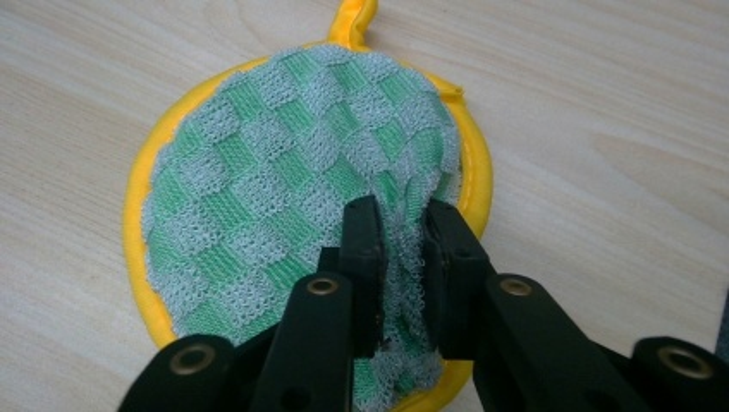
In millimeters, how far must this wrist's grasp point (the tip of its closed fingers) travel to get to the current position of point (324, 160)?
31

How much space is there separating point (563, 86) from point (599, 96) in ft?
0.047

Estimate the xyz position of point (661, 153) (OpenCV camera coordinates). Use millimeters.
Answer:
(111, -19, 139)

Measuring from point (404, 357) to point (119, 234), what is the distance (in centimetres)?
11.2

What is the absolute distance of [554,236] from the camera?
13.2 centimetres

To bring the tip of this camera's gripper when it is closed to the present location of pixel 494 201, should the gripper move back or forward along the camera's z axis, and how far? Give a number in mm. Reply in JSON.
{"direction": "forward", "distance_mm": 23}

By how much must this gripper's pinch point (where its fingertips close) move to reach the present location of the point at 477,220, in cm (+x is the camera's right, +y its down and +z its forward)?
(2.6, -0.2, 0.3)

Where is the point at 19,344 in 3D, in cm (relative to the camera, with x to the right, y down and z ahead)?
(-11.7, 4.7, 12.6)

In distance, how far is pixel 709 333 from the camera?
124 mm

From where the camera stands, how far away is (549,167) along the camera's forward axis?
0.138 meters

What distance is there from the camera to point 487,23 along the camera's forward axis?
0.153m

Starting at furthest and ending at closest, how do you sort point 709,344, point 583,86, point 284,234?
point 583,86 > point 709,344 > point 284,234

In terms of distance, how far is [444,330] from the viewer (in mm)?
75

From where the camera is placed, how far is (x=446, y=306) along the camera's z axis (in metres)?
0.074

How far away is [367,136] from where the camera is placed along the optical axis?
99 mm

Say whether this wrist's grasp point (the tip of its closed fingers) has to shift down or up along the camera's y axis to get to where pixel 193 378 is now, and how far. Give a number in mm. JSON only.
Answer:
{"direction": "down", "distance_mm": 17}

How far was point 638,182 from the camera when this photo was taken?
0.447 ft

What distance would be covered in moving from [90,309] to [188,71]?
0.096m

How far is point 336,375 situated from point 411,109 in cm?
7.4

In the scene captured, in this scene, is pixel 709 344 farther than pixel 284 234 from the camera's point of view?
Yes

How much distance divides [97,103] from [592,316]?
0.200 m

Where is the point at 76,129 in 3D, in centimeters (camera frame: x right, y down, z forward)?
(-11.2, -3.0, 14.5)

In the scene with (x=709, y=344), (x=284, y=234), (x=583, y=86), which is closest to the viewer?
(x=284, y=234)

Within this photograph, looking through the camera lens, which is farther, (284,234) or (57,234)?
(57,234)

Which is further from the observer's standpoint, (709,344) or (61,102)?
(61,102)

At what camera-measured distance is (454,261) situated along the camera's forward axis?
0.238 feet

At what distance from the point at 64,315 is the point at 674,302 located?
0.688 ft
